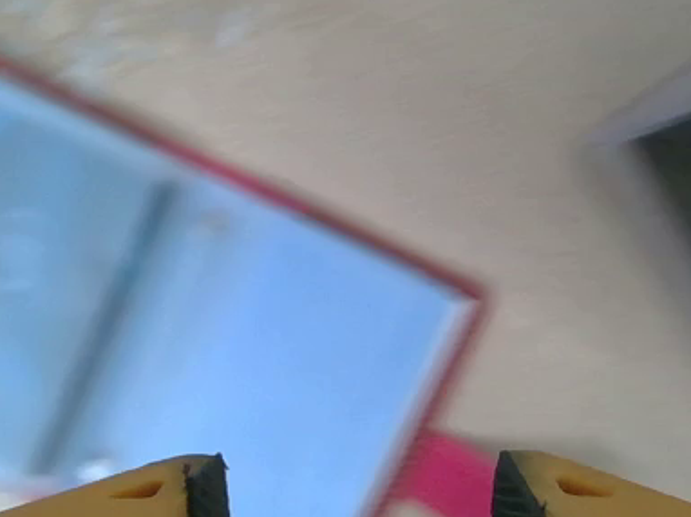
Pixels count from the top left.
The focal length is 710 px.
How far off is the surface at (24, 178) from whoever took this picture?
7.4 inches

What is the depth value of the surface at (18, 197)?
7.4 inches

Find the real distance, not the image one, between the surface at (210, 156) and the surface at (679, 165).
5.1 inches

